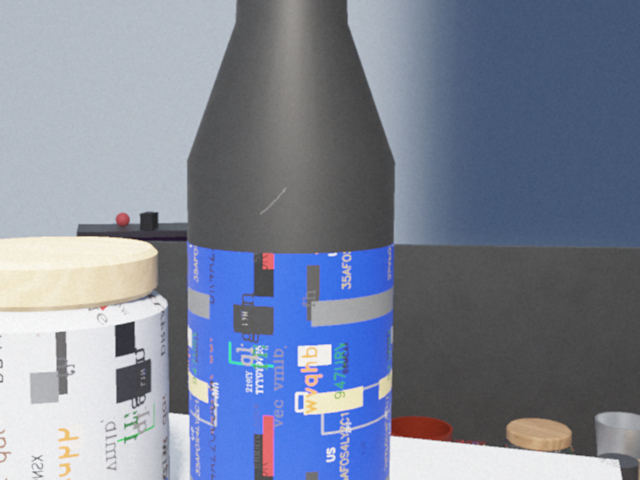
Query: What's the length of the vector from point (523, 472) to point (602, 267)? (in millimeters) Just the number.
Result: 1036
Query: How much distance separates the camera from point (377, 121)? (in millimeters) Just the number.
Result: 234
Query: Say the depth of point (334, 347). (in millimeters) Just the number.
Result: 222
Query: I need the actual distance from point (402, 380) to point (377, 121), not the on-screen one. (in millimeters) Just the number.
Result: 1175
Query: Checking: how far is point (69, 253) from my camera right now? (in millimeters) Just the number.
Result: 268
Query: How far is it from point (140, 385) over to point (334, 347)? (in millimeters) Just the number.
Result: 78
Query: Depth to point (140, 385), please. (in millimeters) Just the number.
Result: 267
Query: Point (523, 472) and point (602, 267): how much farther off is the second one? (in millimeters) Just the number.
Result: 969
